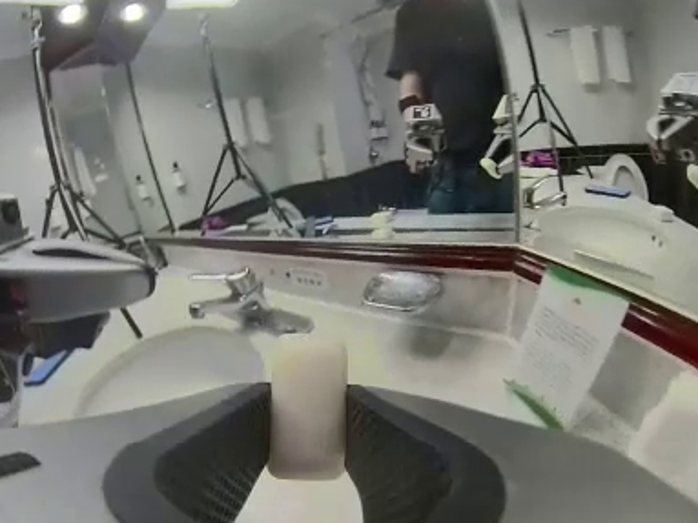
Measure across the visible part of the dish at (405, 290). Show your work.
Physical span ≈ 10.6 cm
Edges: (365, 287), (440, 295)
Apparent span = √((440 - 365)² + (295 - 287)²) = 75 px
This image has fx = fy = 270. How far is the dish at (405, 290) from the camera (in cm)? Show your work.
Distance from the camera = focal length × physical span / apparent span = 270 × 10.6 / 75 = 38.2 cm
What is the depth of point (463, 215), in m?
0.882
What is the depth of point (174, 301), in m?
0.730
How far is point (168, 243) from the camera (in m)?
1.029
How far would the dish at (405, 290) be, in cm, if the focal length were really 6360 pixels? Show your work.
Distance from the camera = focal length × physical span / apparent span = 6360 × 10.6 / 75 = 898.9 cm
